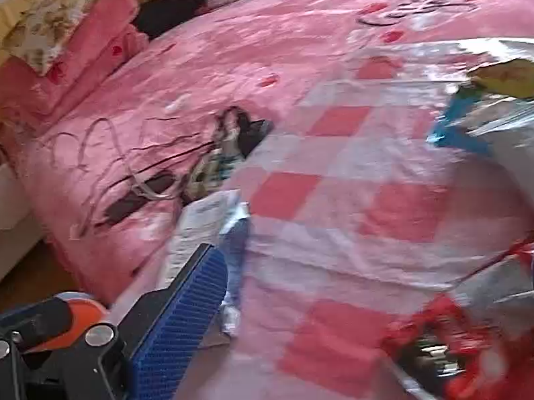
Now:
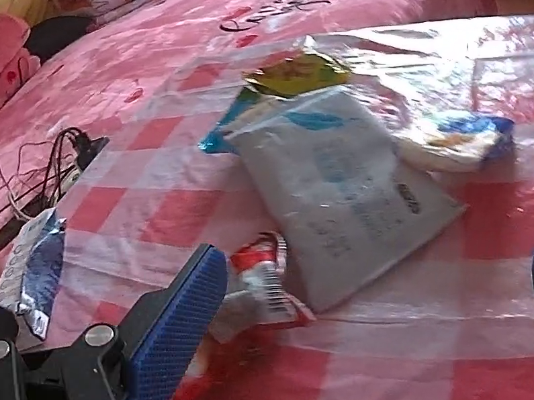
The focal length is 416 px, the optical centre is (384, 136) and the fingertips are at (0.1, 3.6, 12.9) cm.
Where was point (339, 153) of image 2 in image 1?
out of view
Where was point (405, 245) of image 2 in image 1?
out of view
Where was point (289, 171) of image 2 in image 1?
out of view
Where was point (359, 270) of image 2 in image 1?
out of view
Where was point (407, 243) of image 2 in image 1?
out of view
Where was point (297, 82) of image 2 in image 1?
[513, 85]
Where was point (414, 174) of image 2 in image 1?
out of view
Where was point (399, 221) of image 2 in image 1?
out of view
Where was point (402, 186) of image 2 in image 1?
out of view
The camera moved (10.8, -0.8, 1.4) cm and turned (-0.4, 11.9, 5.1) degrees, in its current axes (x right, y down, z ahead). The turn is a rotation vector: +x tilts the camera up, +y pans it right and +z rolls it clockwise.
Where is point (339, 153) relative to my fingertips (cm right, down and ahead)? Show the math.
Same point in image 1: out of view, so can't triangulate
Estimated depth ≈ 24.0 cm
Right of the camera = (x - centre x) × depth / focal length = (339 - 384) × 24.0 / 416 = -2.6 cm
Down from the camera = (y - centre y) × depth / focal length = (153 - 136) × 24.0 / 416 = 1.0 cm
Offset = (right, down, depth) - fingertips = (-2.6, 1.0, 24.0) - (0.1, 3.6, 12.9) = (-2.7, -2.6, 11.1) cm
Is that point where the fingertips would close? no
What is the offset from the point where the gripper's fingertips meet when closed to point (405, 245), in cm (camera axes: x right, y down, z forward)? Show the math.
Same point in image 1: out of view, so can't triangulate
Estimated depth ≈ 20.7 cm
Right of the camera ≈ 1.1 cm
Down from the camera ≈ 5.6 cm
Offset = (right, down, depth) - fingertips = (1.1, 5.6, 20.7) - (0.1, 3.6, 12.9) = (1.0, 2.0, 7.8) cm
Is that point where the fingertips would close? no
